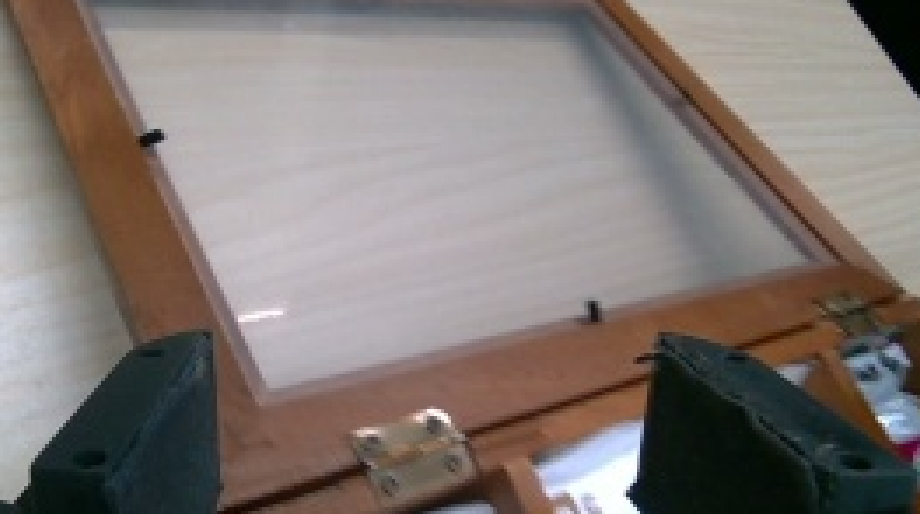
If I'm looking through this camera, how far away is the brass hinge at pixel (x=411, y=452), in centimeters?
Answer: About 15.7 centimeters
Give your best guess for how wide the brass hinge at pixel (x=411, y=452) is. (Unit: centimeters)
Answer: About 1.6 centimeters
